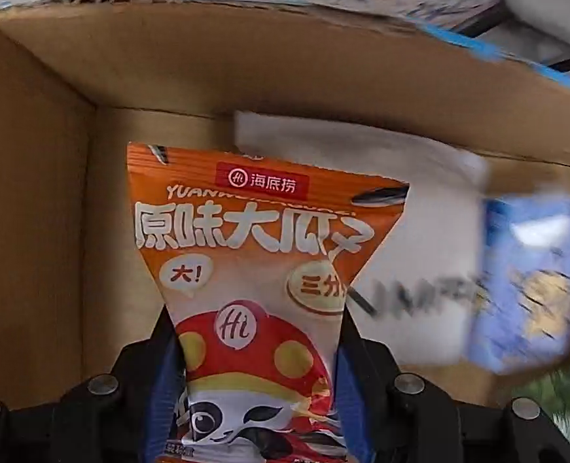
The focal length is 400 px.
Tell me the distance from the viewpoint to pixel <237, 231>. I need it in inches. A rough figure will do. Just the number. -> 4
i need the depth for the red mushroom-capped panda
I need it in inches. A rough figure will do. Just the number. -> 4
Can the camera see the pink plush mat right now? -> no
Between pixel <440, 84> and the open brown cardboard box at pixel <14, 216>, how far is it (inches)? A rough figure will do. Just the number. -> 6
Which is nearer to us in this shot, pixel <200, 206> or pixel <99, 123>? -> pixel <200, 206>
